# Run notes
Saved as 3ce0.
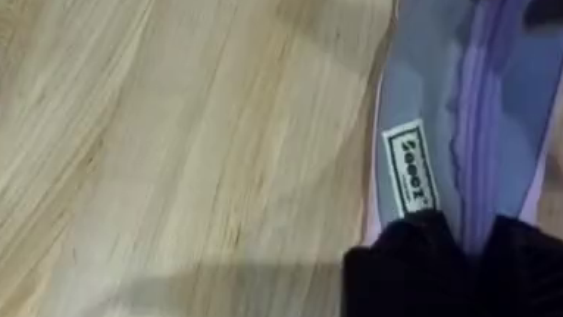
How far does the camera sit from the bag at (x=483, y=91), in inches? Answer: 6.7 inches.
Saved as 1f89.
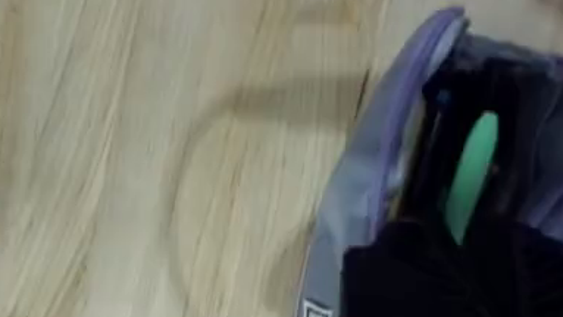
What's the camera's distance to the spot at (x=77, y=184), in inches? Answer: 13.0 inches.
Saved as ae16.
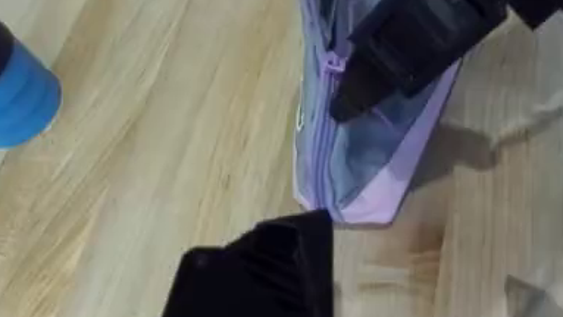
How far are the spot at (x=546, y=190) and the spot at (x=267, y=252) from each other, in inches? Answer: 9.9 inches.
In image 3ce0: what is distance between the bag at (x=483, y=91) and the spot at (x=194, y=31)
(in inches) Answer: 7.0 inches.
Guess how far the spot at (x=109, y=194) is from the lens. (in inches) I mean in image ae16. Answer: 15.0 inches.
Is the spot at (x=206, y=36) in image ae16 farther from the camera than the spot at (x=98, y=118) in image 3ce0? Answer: Yes.
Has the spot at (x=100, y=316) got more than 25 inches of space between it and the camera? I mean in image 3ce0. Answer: No.
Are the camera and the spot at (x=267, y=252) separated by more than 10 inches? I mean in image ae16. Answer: No.
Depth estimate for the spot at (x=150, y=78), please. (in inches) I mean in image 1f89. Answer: 12.7 inches.
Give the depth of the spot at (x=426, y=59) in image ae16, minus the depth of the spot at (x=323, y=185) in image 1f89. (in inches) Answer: -3.0 inches.
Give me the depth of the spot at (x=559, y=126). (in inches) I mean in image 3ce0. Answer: 10.5 inches.
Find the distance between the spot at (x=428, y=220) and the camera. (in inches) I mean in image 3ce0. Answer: 6.9 inches.
